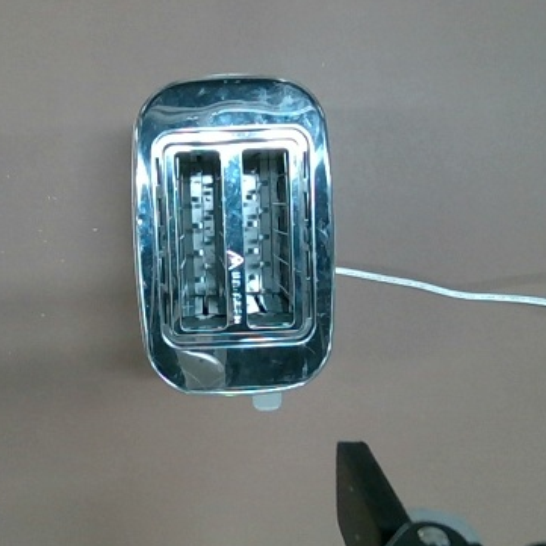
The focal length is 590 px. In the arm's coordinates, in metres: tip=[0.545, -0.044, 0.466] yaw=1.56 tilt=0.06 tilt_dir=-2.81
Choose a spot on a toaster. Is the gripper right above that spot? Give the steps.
Toaster: at (235, 247)
Where the gripper would land: (194, 292)
Error right in the picture ≈ 0.033 m
Error up in the picture ≈ 0.037 m
Picture right, in the arm's axes = (cos(yaw), sin(yaw)) = (cos(1.56), sin(1.56)) = (0.011, 1.000)
Picture up, in the arm's axes = (-sin(yaw), cos(yaw)) = (-1.000, 0.011)
Move = error right × picture right + error up × picture up = 0.033 × (0.011, 1.000) + 0.037 × (-1.000, 0.011) = (-0.037, 0.033) m
Goal = tip + move = (0.545, -0.044) + (-0.037, 0.033) = (0.508, -0.011) m
Distance to move = √((-0.037)² + 0.033²) = 0.050 m
Lined up (within 0.02 m)? 0.050 ≥ 0.02, so no
